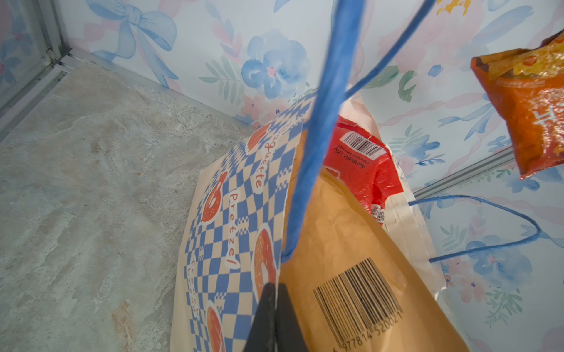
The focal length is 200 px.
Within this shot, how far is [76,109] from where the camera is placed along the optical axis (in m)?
0.328

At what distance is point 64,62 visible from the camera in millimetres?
368

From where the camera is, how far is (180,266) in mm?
265

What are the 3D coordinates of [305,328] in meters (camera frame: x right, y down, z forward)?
(0.015, 0.077, 0.108)

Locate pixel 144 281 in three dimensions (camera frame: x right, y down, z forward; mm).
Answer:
(-183, 133, 270)

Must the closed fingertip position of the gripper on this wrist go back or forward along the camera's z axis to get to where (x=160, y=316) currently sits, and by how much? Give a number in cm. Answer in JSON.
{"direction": "forward", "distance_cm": 16.7}

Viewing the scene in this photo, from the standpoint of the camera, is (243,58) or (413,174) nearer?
(243,58)

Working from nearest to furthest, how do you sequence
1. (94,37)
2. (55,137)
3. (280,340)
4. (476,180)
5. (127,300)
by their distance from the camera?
1. (280,340)
2. (127,300)
3. (55,137)
4. (94,37)
5. (476,180)

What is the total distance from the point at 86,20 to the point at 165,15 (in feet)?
0.489

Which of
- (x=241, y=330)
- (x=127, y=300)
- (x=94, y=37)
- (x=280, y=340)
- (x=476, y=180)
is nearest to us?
(x=280, y=340)

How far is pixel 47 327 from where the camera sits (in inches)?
8.33

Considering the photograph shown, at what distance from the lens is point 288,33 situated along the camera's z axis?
1.272 ft

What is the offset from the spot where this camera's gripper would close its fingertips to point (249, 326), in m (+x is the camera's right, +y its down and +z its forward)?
(-0.016, 0.025, 0.012)

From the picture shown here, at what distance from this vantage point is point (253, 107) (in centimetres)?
51.6

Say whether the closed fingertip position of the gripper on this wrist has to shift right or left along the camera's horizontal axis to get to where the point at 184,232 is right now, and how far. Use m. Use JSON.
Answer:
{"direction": "left", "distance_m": 0.142}

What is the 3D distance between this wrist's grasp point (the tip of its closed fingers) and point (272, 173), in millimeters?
60

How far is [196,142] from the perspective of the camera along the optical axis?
0.415 metres

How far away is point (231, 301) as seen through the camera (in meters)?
0.128

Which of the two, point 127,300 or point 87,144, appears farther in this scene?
point 87,144

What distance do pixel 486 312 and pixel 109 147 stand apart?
1.088 meters

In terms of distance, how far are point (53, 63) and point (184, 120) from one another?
0.236m

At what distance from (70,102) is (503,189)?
1184mm

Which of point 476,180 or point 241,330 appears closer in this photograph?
point 241,330

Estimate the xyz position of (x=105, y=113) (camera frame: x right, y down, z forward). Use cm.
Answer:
(-30.6, -10.9, 34.9)

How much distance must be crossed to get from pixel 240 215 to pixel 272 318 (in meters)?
0.080

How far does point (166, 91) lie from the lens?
437 millimetres

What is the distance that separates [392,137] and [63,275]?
0.772 metres
